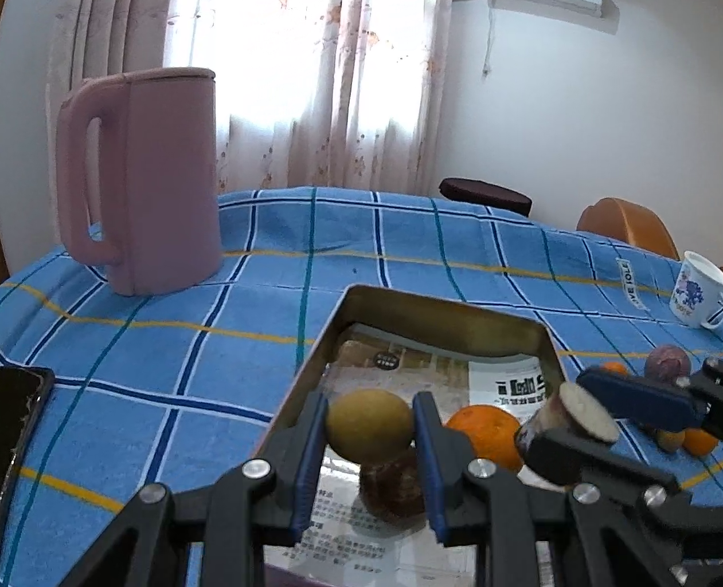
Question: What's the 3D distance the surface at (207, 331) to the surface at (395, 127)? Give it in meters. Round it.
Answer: 2.02 meters

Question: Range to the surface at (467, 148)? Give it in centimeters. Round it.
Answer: 237 centimeters

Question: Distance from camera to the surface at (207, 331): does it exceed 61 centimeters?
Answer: no

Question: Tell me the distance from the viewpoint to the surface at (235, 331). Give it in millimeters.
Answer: 256 millimeters

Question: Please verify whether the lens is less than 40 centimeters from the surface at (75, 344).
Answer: yes

